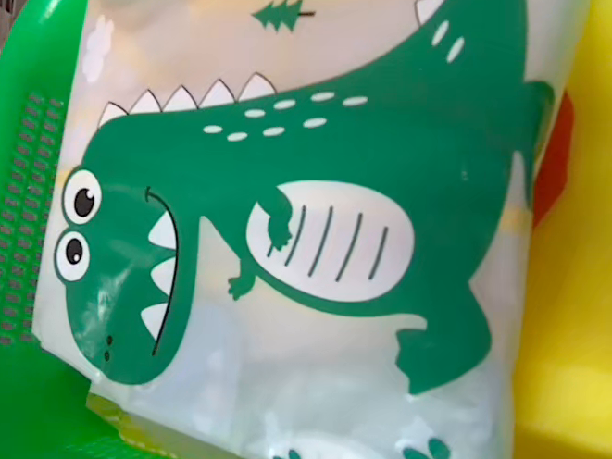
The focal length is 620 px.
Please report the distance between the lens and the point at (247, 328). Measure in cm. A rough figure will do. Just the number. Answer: 25
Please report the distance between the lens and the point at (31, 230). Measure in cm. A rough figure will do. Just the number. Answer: 34
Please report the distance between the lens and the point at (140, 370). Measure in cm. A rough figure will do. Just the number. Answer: 27
